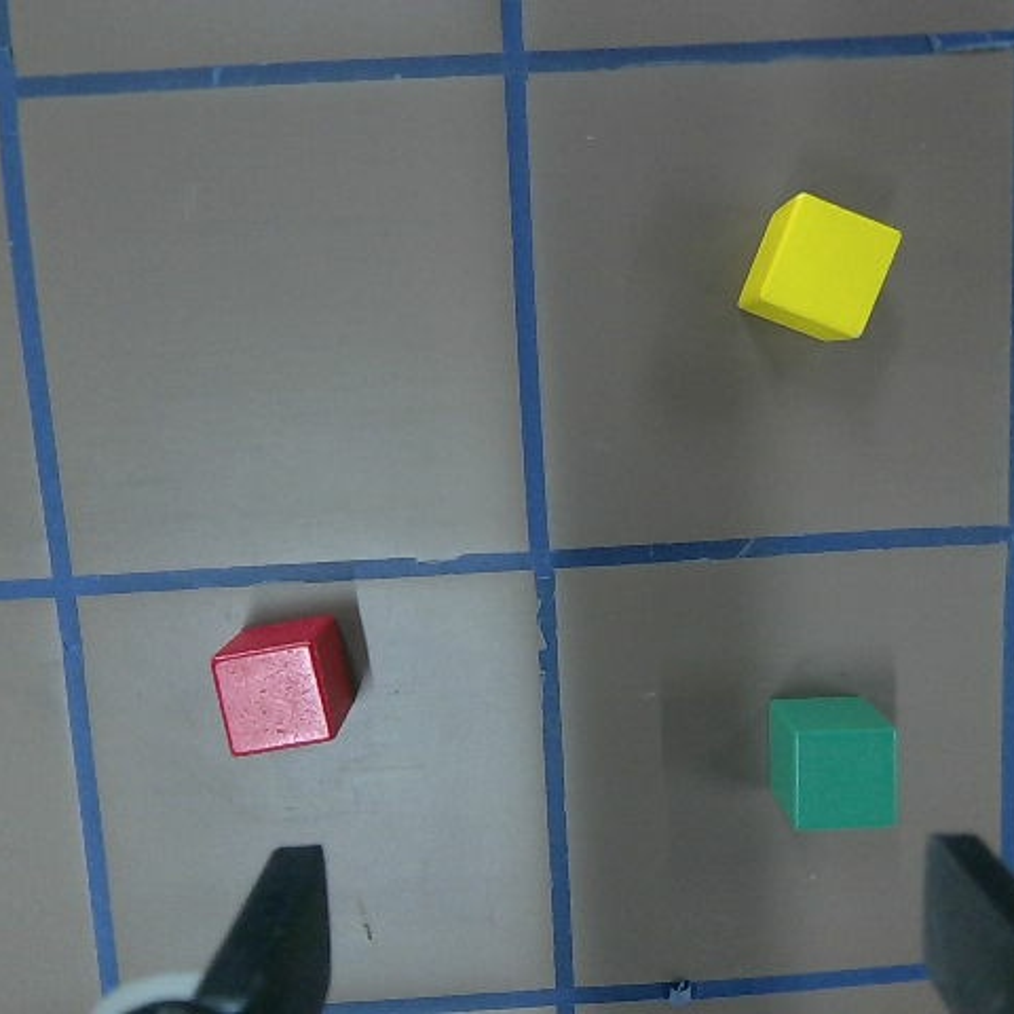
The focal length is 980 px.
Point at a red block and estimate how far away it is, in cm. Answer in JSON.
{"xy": [286, 681], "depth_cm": 45.0}
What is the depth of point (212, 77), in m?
0.46
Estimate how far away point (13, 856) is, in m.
0.51
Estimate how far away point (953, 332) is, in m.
0.48
